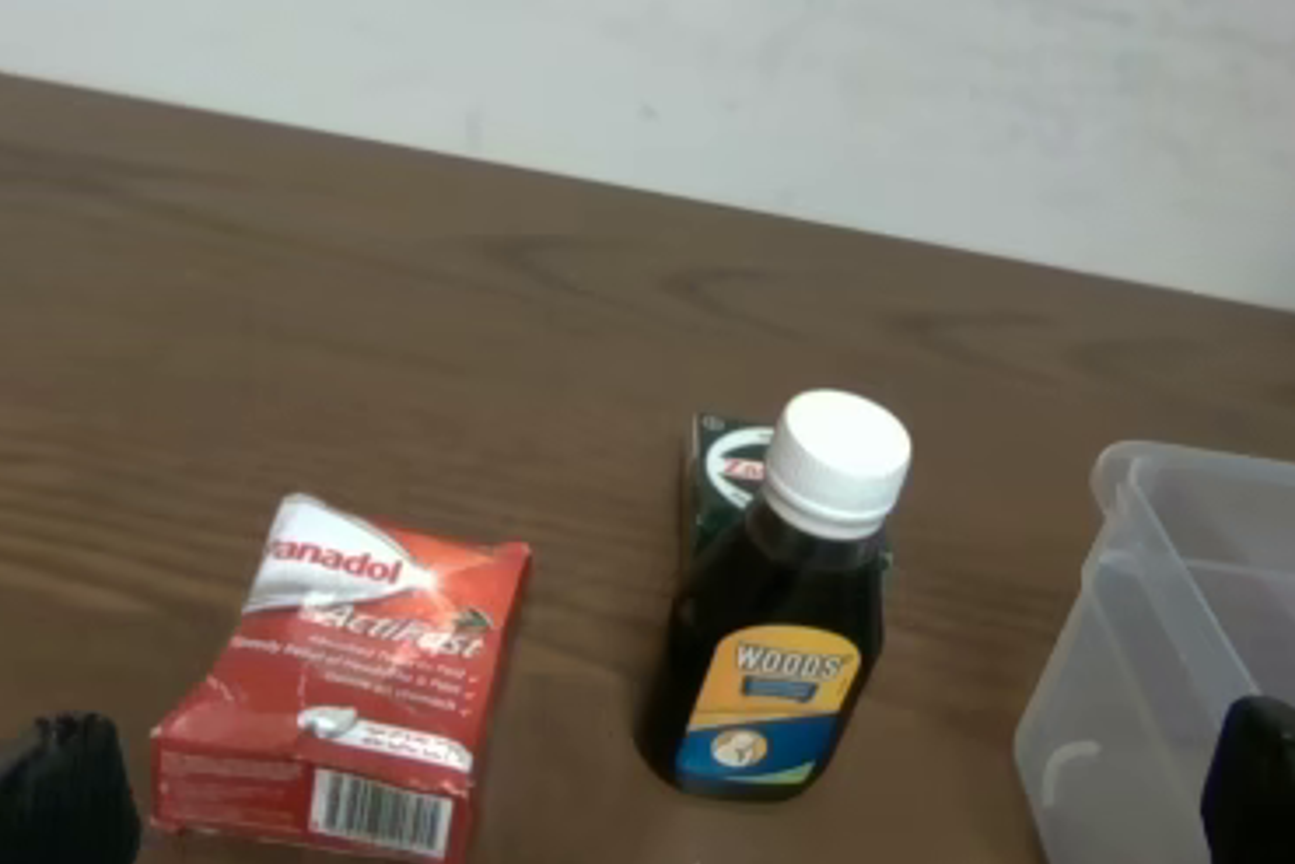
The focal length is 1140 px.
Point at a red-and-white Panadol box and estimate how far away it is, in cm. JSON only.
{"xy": [320, 743], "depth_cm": 24.6}
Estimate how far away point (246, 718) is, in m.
0.246
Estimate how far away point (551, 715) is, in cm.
30.9
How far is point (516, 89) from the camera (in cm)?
57.9
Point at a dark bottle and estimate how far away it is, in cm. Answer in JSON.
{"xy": [778, 606], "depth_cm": 25.8}
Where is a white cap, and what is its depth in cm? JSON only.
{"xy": [838, 452], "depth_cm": 24.5}
